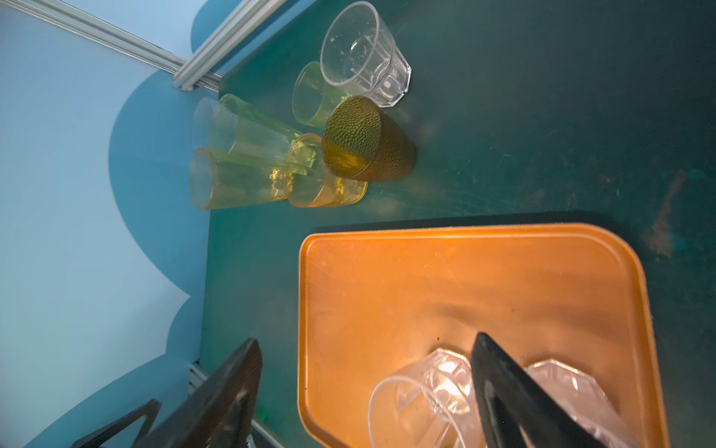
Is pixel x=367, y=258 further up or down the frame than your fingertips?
Pixel x=367, y=258 is further up in the frame.
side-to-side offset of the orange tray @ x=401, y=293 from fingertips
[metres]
Roughly 0.052 m to the right.
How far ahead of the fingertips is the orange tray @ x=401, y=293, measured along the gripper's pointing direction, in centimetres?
Around 16.4 cm forward.
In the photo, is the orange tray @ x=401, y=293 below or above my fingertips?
In the photo, the orange tray @ x=401, y=293 is above the fingertips.
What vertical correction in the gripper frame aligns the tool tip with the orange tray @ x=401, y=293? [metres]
Move the gripper 0.137 m down.
